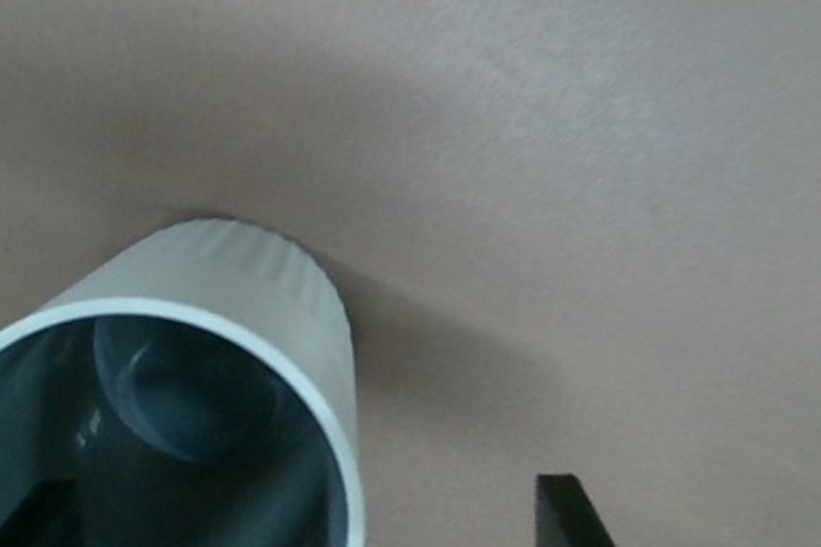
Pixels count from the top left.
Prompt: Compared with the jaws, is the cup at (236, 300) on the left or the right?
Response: left

